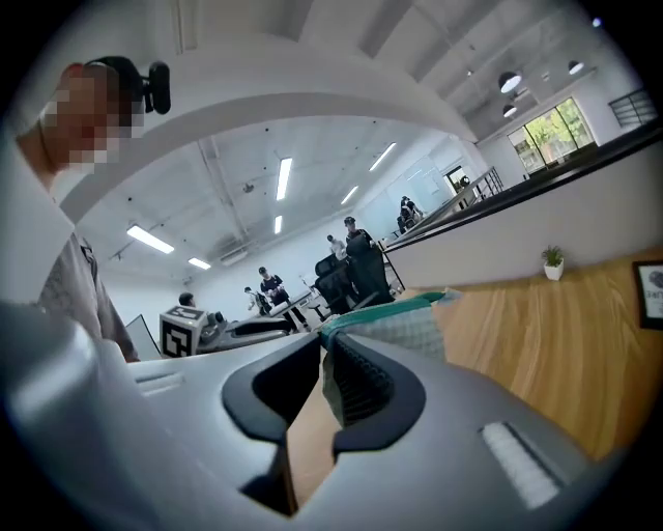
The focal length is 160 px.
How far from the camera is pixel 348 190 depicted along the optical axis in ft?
19.499

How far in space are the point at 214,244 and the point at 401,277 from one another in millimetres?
5598

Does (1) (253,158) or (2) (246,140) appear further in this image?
(1) (253,158)

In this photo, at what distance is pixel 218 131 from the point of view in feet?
2.280

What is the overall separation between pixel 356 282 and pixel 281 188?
2.493 m

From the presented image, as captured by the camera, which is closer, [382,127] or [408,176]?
[382,127]

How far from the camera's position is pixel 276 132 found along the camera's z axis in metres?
2.443

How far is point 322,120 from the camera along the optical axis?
272.6 centimetres

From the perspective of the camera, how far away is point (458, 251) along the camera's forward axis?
0.497 metres

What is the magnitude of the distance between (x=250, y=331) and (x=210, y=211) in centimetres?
413.1

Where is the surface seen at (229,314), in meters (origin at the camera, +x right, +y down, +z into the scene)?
(-3.417, 1.887, 4.590)

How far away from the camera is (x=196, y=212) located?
2.792 metres

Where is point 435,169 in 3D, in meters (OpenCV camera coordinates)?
(3.225, -2.746, 3.887)

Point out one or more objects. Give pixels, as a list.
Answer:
- pouch (415,327)

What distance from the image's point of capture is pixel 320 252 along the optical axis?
616.5 centimetres

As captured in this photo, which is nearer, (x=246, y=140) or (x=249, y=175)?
(x=246, y=140)

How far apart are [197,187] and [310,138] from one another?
8.578 ft

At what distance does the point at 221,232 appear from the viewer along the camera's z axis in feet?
13.800
